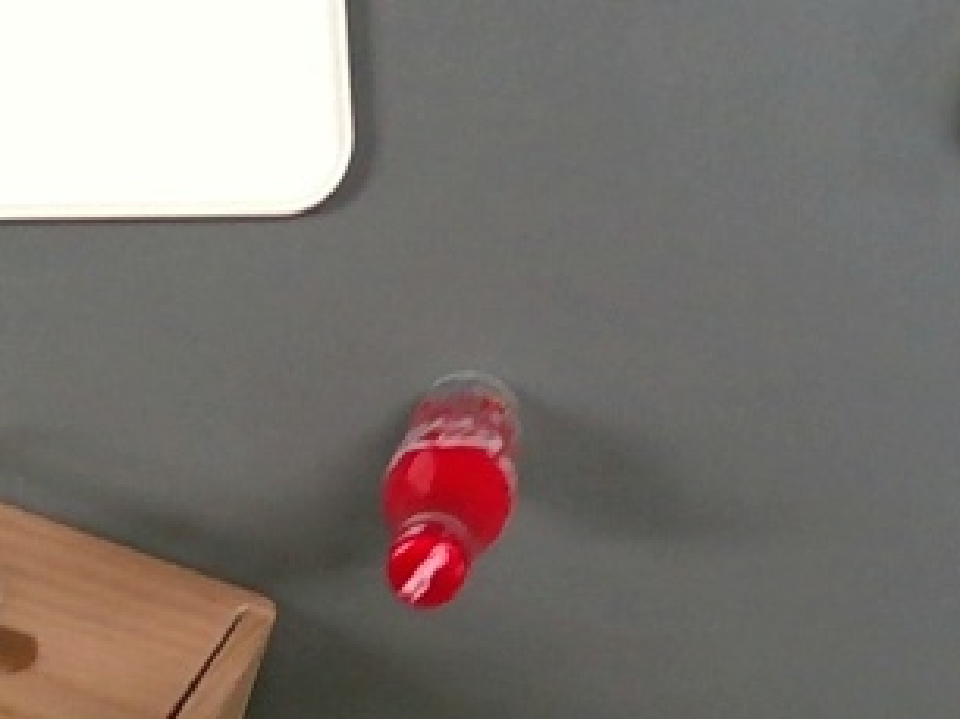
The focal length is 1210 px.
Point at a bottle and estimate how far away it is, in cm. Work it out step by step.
Location: (450, 478)
Edge pixels: (383, 487), (512, 494)
Apparent size = √((512 - 383)² + (494 - 487)²) = 129 px
Real size ≈ 5.0 cm
Distance = focal length · real size / apparent size = 1210 · 5.0 / 129 = 46.9 cm
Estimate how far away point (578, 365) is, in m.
0.575
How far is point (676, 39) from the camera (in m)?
0.527
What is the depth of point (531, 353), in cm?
57.3
